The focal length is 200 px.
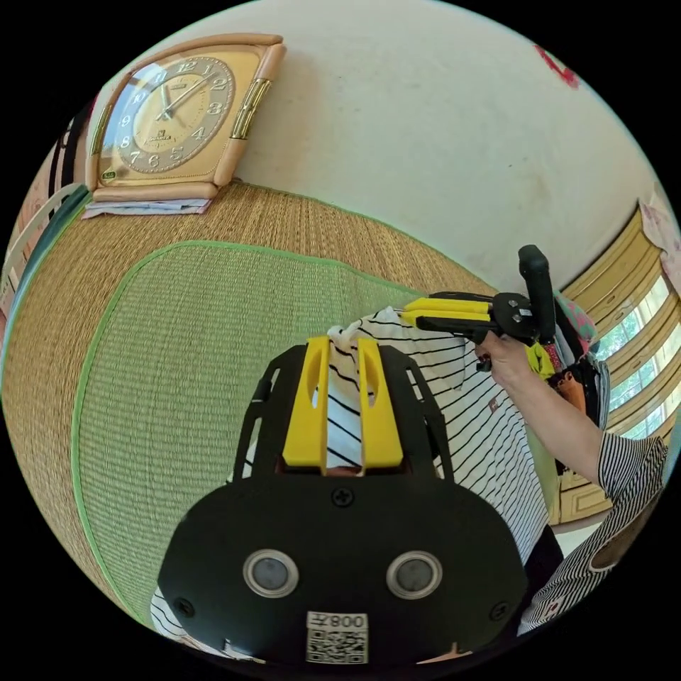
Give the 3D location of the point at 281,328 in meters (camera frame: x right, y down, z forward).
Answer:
(-0.077, -0.023, 0.240)

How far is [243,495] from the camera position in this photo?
45 millimetres

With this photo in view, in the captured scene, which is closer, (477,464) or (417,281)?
(477,464)

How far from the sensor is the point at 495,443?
1.050 ft

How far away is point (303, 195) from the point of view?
414 millimetres

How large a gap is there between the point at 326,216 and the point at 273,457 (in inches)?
19.23

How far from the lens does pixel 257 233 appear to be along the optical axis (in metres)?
0.30

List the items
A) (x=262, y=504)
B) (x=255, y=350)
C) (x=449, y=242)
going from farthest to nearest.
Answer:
(x=449, y=242), (x=255, y=350), (x=262, y=504)

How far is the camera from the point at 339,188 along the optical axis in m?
0.41

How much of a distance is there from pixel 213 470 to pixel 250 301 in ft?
0.64

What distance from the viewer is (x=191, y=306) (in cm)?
19.8

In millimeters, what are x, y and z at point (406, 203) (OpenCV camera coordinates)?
(176, -409, 463)

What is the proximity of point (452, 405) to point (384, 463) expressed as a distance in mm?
301

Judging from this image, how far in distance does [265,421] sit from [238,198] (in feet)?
1.53

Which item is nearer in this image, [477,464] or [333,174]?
[477,464]

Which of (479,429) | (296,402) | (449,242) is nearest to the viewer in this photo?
(296,402)

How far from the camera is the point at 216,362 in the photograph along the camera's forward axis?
0.19 metres

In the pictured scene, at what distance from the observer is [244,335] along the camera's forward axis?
21.4 cm

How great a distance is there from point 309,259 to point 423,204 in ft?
1.40

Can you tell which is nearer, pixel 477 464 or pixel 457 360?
pixel 477 464

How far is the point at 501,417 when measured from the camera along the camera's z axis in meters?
0.37

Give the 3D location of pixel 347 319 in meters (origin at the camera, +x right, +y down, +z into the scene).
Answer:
(0.005, -0.040, 0.285)

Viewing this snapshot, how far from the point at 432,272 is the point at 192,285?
0.58m
